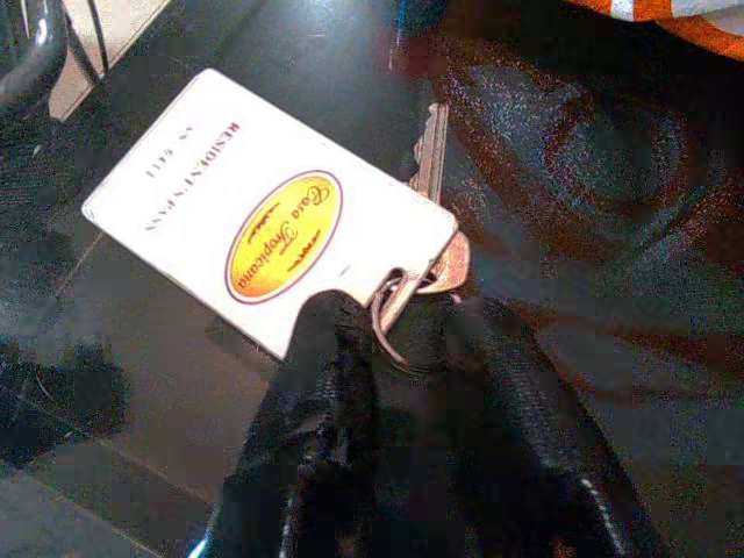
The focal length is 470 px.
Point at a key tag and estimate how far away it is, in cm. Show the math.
Location: (257, 214)
Opposite edges: (207, 305), (327, 139)
Apparent span = √((327 - 207)² + (305 - 139)²) = 205 px
Real span ≈ 5.3 cm
Depth = focal length × real span / apparent span = 470 × 5.3 / 205 = 12.2 cm
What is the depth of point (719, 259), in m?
0.125
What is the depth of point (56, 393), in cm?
10.8
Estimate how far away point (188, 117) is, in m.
0.128
